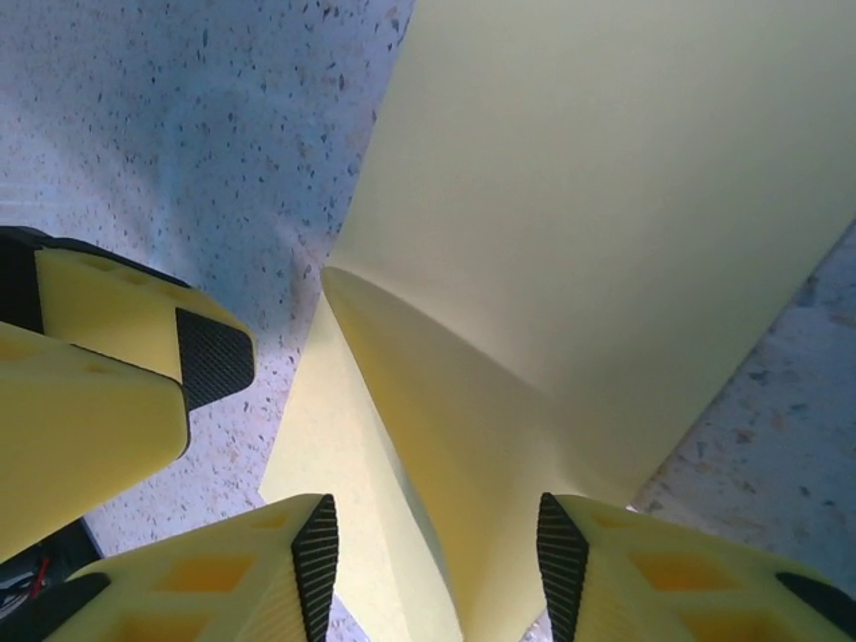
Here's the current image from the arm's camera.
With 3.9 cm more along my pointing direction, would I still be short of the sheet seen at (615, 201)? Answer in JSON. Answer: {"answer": false}
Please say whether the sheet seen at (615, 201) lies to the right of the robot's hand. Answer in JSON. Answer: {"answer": true}
